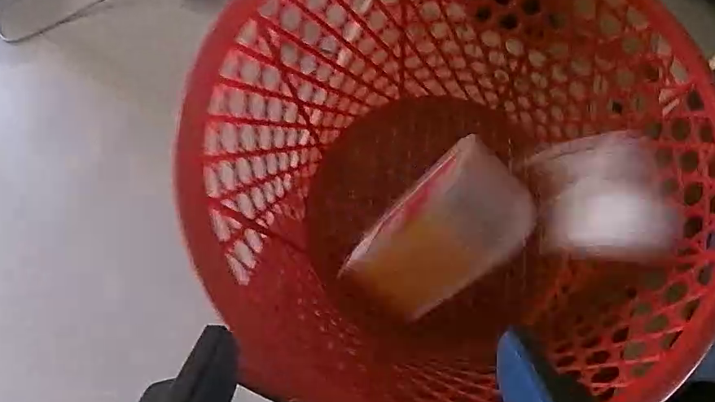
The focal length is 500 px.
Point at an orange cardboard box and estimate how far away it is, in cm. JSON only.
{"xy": [435, 237], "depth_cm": 20.8}
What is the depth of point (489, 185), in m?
0.205
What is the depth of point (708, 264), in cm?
17.6
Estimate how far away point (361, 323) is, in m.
0.247
